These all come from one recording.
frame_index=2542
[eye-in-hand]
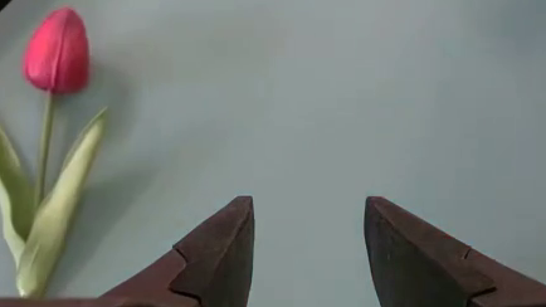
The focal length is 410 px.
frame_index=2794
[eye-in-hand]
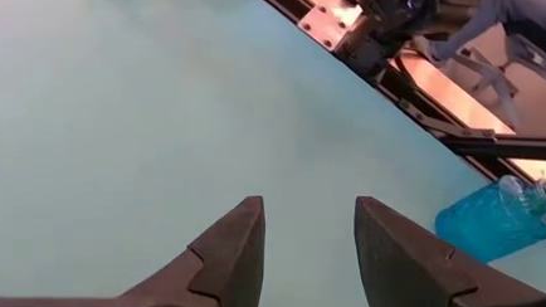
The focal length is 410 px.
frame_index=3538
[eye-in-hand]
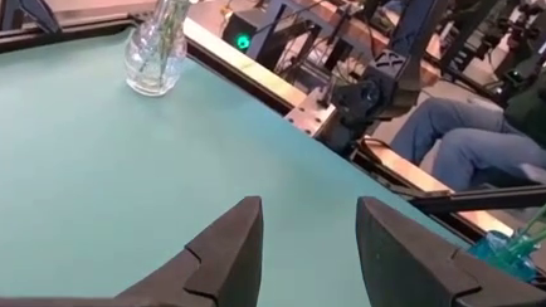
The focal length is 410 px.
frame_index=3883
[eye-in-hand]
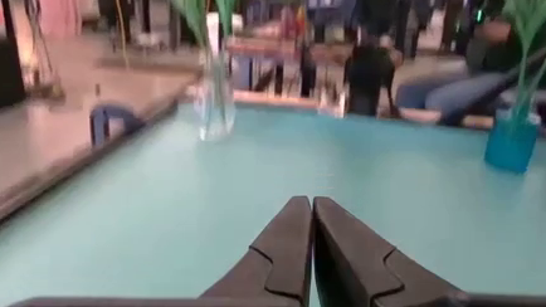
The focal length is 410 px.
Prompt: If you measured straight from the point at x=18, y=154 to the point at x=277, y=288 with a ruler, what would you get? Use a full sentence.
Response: The straight-line distance between the point at x=18, y=154 and the point at x=277, y=288 is 306.5 centimeters.

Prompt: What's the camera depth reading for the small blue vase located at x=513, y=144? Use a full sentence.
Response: The small blue vase located at x=513, y=144 has a depth from the camera of 60.6 centimeters.

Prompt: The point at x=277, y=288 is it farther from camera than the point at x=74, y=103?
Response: Nope

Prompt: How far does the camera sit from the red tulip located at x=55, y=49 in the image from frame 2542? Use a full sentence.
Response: Judging by eye, the red tulip located at x=55, y=49 in the image from frame 2542 is 21.1 centimeters from the camera.

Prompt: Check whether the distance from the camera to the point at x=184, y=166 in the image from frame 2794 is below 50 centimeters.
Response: Yep

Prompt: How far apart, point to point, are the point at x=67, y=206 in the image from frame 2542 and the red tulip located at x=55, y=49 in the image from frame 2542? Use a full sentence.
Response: The direct distance between the point at x=67, y=206 in the image from frame 2542 and the red tulip located at x=55, y=49 in the image from frame 2542 works out to 8.2 centimeters.

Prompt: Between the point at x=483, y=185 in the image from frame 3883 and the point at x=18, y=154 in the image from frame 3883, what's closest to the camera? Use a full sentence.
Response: Of the point at x=483, y=185 in the image from frame 3883 and the point at x=18, y=154 in the image from frame 3883, the shallower in depth is the point at x=483, y=185 in the image from frame 3883.

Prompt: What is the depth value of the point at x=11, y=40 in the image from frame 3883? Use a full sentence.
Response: The photo places the point at x=11, y=40 in the image from frame 3883 at a depth of 337.6 centimeters.

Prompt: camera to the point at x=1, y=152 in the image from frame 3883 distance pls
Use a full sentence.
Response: From where the picture was taken, the point at x=1, y=152 in the image from frame 3883 is about 265.0 centimeters away.

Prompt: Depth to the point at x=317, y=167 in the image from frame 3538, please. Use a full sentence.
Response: The estimated depth of the point at x=317, y=167 in the image from frame 3538 from the camera is 55.9 centimeters.

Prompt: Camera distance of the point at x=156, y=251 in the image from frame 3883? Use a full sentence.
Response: From where the picture was taken, the point at x=156, y=251 in the image from frame 3883 is about 40.2 centimeters away.

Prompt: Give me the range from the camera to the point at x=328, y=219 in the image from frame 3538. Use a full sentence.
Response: The distance from the camera to the point at x=328, y=219 in the image from frame 3538 is 48.5 centimeters.

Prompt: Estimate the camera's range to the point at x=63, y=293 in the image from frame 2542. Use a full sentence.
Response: Looking through the camera, the point at x=63, y=293 in the image from frame 2542 is about 20.9 centimeters away.

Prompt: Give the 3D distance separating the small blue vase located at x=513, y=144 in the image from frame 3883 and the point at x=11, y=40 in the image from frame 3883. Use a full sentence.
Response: The point at x=11, y=40 in the image from frame 3883 lies at a distance from the small blue vase located at x=513, y=144 in the image from frame 3883 of about 386.9 centimeters.

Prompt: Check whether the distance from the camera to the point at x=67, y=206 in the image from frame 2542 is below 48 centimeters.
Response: Yep

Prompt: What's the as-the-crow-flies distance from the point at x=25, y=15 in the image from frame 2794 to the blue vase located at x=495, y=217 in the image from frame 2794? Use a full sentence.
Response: Measured point to point, the point at x=25, y=15 in the image from frame 2794 and the blue vase located at x=495, y=217 in the image from frame 2794 are 44.0 centimeters apart.

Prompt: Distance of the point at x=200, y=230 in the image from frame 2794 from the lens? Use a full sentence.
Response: Seen from the camera, the point at x=200, y=230 in the image from frame 2794 lies at a depth of 30.1 centimeters.

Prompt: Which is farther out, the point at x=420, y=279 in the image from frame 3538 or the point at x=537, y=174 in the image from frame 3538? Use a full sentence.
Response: Of the point at x=420, y=279 in the image from frame 3538 and the point at x=537, y=174 in the image from frame 3538, the one sitting further away is the point at x=537, y=174 in the image from frame 3538.

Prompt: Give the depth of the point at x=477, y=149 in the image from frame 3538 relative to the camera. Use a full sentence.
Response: Relative to the camera, the point at x=477, y=149 in the image from frame 3538 sits at a depth of 174.6 centimeters.

